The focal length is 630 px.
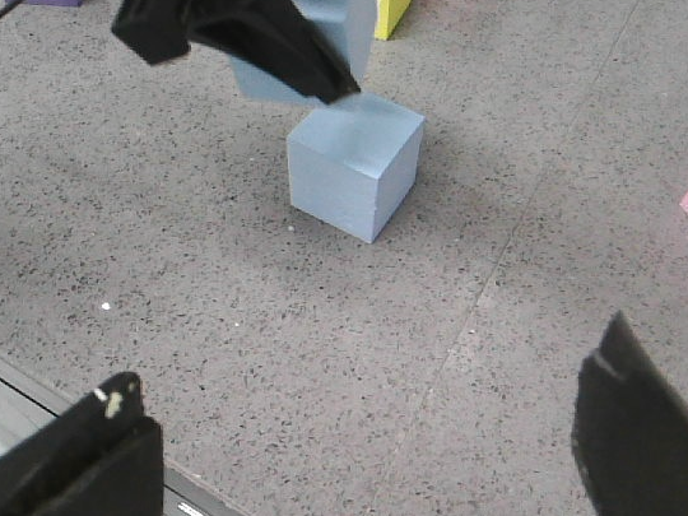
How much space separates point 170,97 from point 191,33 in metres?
0.216

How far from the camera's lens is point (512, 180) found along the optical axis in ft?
1.367

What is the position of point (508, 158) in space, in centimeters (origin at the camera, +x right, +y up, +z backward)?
(11.3, 6.8, -42.8)

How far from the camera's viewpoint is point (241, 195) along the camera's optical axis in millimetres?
402

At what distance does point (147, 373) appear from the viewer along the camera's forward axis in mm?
331

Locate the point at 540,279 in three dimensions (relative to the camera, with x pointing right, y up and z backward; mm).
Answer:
(116, -13, -371)

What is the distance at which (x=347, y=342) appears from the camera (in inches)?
13.55

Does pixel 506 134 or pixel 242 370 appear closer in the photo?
pixel 242 370

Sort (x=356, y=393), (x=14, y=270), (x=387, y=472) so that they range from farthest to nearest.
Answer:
(x=14, y=270) → (x=356, y=393) → (x=387, y=472)

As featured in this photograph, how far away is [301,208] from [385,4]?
18.9 cm

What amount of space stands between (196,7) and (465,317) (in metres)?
0.216

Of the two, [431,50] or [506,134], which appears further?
[431,50]

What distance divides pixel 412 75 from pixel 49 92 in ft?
0.869

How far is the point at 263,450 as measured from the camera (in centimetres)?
31.0

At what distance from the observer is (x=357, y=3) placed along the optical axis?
0.900ft

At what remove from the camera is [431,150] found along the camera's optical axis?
43.1 centimetres

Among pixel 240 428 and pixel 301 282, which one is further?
pixel 301 282

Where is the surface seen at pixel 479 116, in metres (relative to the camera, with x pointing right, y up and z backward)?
(0.098, 0.103, -0.452)

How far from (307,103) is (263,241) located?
10.4cm

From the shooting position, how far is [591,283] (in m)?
0.371

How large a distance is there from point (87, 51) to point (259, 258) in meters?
0.238

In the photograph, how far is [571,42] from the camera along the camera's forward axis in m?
0.507

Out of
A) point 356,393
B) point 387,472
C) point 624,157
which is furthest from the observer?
point 624,157
